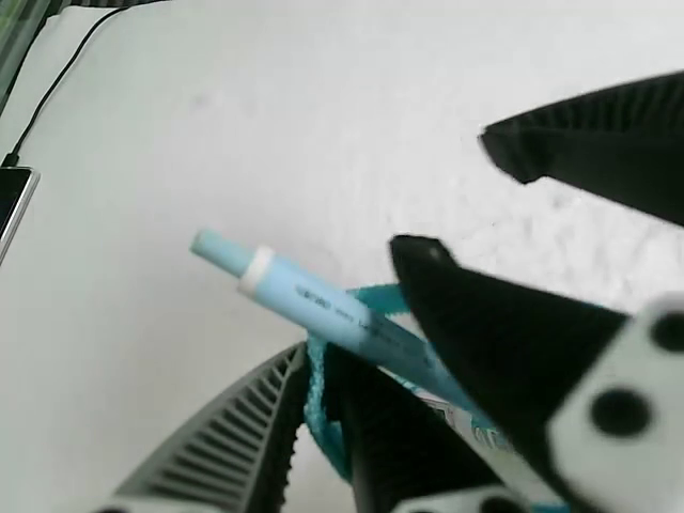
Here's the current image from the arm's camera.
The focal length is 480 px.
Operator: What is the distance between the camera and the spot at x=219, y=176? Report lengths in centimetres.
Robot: 33.6 centimetres
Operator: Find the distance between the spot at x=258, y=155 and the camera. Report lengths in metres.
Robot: 0.333 metres
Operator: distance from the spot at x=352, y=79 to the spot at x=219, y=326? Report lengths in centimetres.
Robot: 18.8 centimetres
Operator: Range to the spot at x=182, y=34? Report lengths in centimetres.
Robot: 35.8 centimetres
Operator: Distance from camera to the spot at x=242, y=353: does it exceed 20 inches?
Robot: no
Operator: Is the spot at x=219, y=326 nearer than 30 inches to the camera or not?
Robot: yes
